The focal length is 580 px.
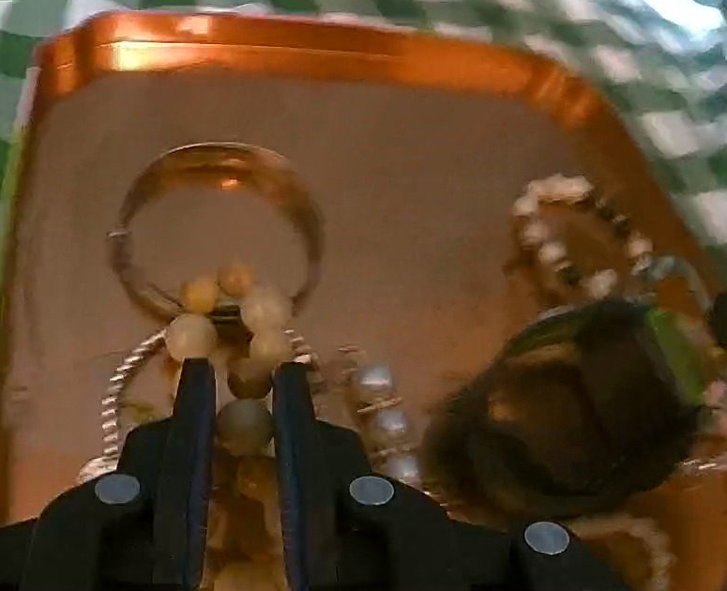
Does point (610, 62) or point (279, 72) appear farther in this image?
point (610, 62)

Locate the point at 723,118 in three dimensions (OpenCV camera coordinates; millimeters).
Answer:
(245, -103, 314)

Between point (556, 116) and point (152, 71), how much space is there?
0.615ft

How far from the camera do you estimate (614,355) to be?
15.5 centimetres

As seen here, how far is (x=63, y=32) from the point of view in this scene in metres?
0.17

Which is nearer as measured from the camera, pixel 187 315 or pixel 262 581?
pixel 262 581

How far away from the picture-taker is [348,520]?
78mm

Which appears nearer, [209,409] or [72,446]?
[209,409]

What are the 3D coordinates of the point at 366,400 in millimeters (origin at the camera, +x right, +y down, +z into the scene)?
(1, 27, 147)

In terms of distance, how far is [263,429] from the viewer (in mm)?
112

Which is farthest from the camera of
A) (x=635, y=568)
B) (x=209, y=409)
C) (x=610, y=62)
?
(x=610, y=62)

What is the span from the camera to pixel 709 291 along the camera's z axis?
0.672 ft

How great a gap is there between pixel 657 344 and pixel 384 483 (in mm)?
100

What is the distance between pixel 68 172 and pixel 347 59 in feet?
0.41

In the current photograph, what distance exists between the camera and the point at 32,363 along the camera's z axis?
13.0 centimetres

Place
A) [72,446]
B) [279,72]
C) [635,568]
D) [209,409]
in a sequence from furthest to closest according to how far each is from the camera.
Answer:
[279,72]
[635,568]
[72,446]
[209,409]

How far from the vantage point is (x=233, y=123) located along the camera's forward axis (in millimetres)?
196

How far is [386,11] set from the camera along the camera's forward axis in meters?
0.27

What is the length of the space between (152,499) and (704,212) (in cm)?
28.2

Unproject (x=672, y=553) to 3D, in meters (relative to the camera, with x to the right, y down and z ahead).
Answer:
(0.105, 0.085, 0.156)

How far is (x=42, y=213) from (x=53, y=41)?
6.8 cm

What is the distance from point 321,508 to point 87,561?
3.3 centimetres

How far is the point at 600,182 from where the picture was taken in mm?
244
